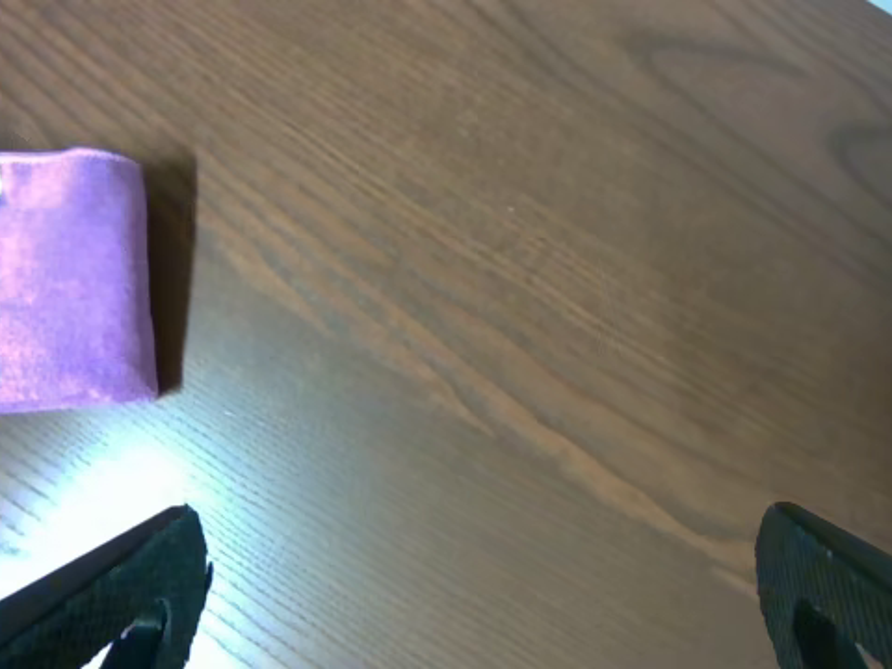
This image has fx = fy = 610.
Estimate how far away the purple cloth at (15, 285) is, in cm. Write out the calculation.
Physical span ≈ 12.9 cm
Edges: (10, 154), (21, 410)
Apparent span = sqrt((21 - 10)^2 + (410 - 154)^2) = 256 px
Distance from the camera = focal length * physical span / apparent span = 610 * 12.9 / 256 = 30.7 cm
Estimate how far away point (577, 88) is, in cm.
35.8
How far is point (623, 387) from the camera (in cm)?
33.8
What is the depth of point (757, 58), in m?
0.36
